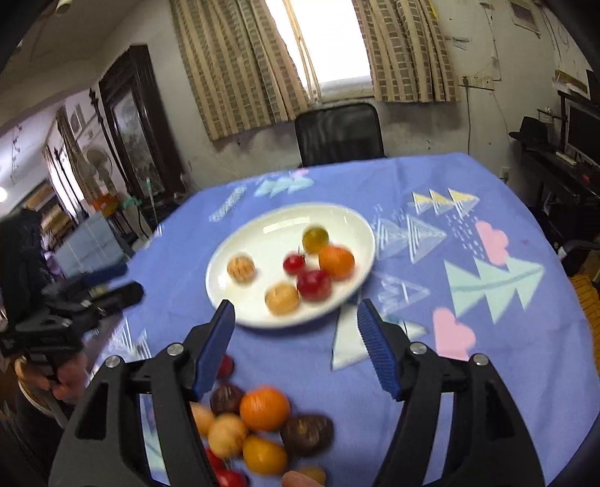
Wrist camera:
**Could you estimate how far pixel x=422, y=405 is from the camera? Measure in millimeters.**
47 millimeters

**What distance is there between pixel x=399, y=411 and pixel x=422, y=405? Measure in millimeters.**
158 millimeters

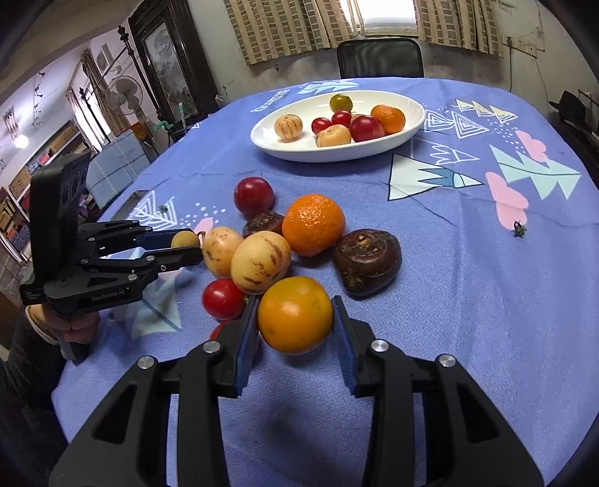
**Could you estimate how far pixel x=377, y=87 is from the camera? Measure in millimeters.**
429 millimeters

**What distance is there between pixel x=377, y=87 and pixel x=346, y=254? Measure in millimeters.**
500 millimeters

